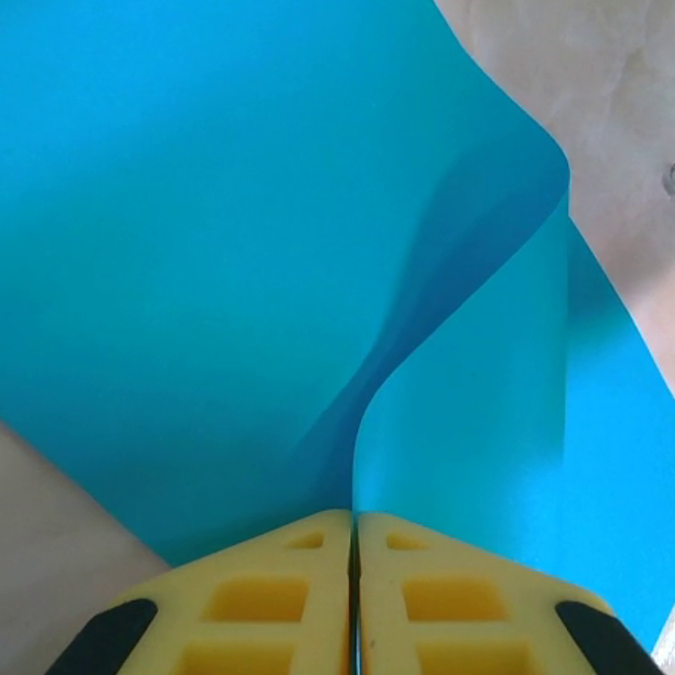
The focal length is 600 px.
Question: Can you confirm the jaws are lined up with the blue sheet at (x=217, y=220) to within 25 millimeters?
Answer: No

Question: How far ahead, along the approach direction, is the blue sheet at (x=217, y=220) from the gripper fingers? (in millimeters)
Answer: Approx. 14 millimeters

